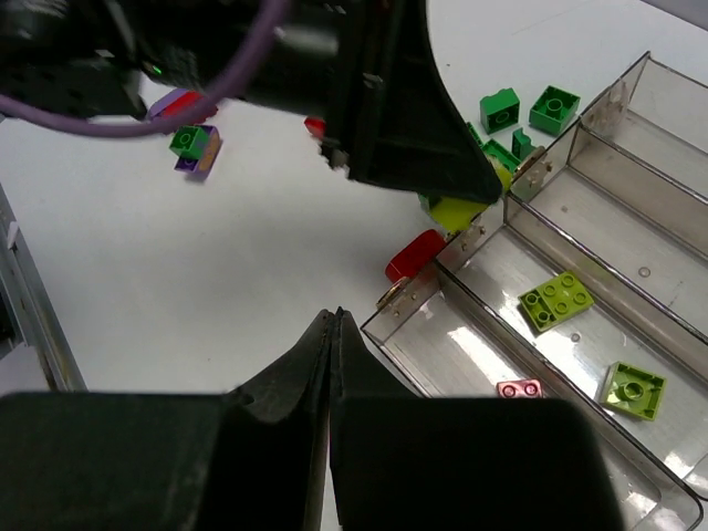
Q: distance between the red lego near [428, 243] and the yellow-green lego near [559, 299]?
118 millimetres

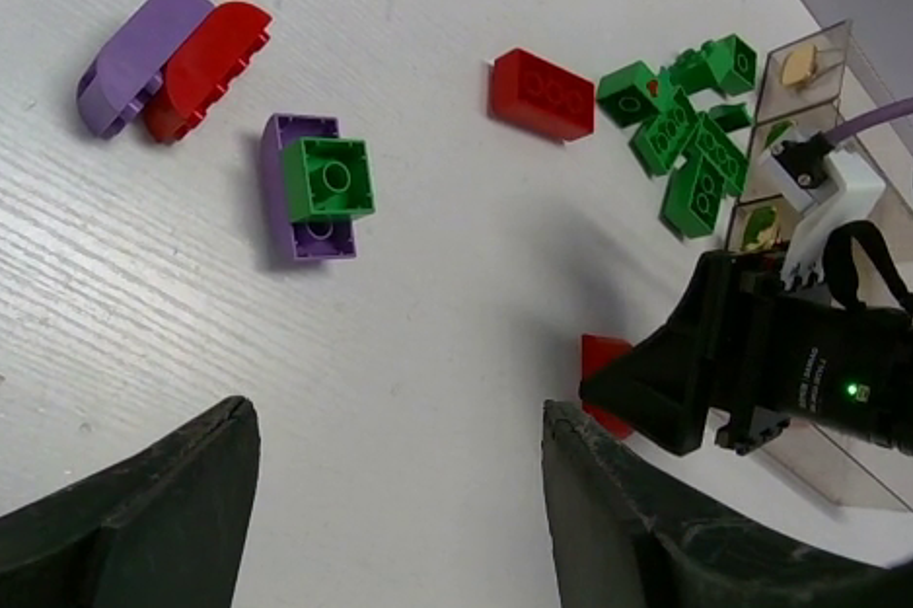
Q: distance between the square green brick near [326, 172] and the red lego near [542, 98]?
160 millimetres

